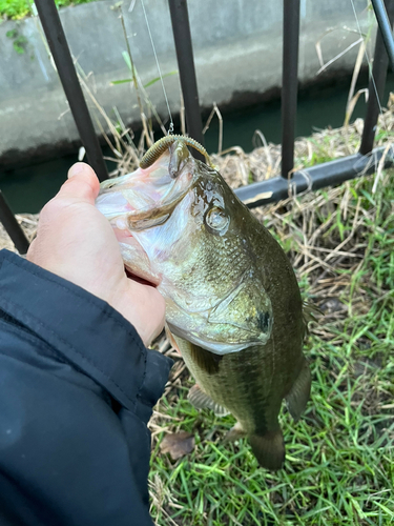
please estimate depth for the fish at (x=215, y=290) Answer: 37.9 cm
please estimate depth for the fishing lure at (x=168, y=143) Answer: 35.1 cm
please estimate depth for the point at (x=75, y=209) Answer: 33.2 cm
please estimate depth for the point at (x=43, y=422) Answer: 28.6 cm
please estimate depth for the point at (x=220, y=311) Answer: 38.3 cm
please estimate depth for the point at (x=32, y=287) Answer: 30.4 cm
